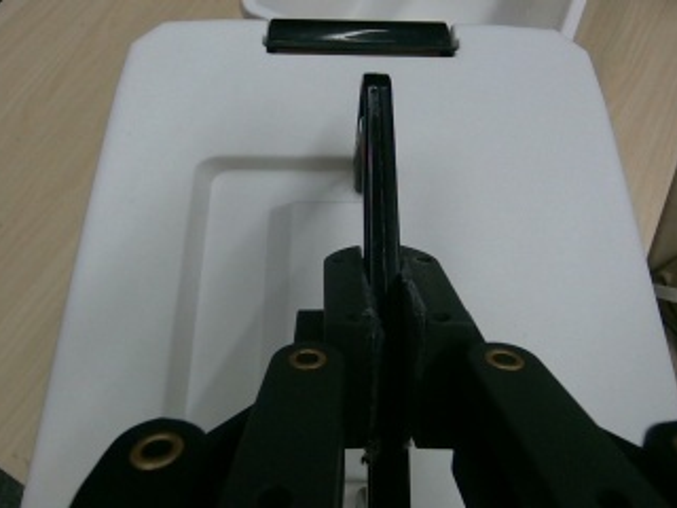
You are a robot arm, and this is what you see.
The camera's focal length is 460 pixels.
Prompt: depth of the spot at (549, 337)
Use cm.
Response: About 14.1 cm from the camera.

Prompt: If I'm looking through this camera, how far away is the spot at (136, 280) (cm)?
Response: Roughly 14.2 cm.

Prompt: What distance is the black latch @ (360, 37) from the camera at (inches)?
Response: Somewhere near 6.8 in.

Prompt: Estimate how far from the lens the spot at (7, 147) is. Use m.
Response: I'd say 0.375 m.

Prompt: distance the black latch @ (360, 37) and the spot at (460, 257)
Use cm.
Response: Just about 9.1 cm.

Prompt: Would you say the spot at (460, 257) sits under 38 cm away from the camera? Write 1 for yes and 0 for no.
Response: 1

